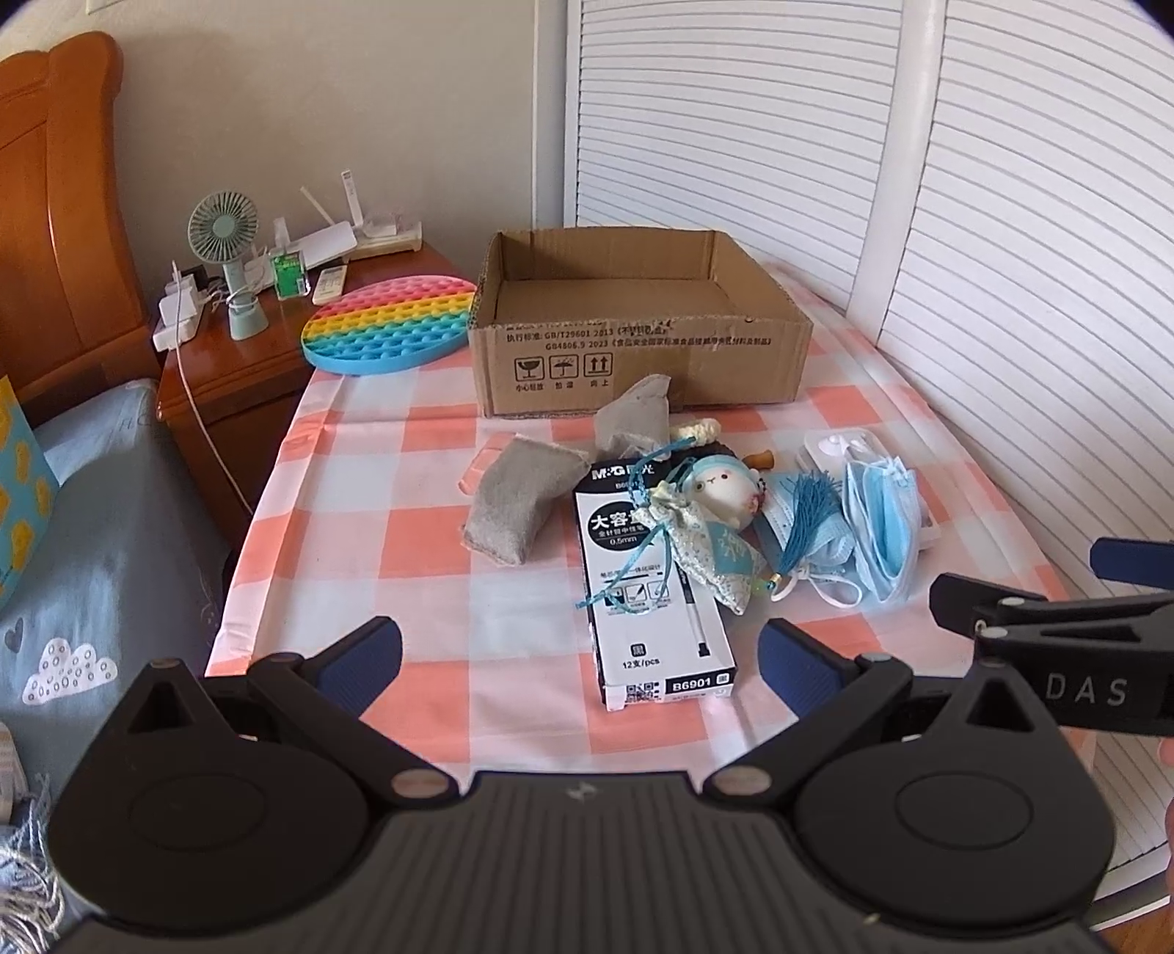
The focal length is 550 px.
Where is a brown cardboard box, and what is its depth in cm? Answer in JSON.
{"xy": [735, 336], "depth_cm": 37.5}
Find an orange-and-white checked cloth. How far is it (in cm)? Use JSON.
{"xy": [360, 514], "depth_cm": 34.0}
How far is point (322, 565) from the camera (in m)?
0.308
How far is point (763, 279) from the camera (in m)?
0.450
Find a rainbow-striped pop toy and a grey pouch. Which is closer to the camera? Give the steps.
Rainbow-striped pop toy: at (397, 323), depth ≈ 50.6 cm
Grey pouch: at (515, 494), depth ≈ 31.7 cm
Compare the depths: 31.7 < 50.6
Answer: grey pouch
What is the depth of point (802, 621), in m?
0.282
